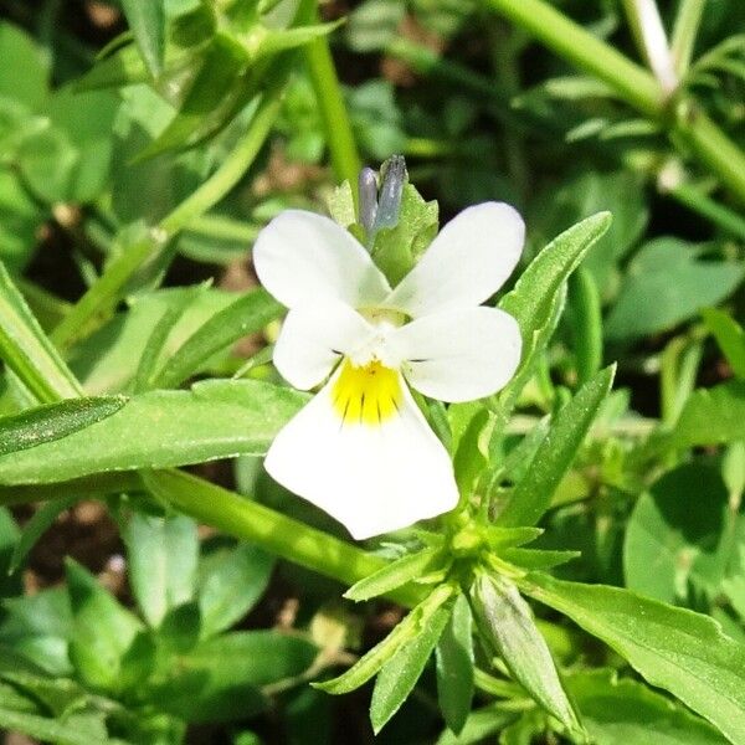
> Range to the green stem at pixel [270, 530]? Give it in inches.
3.9
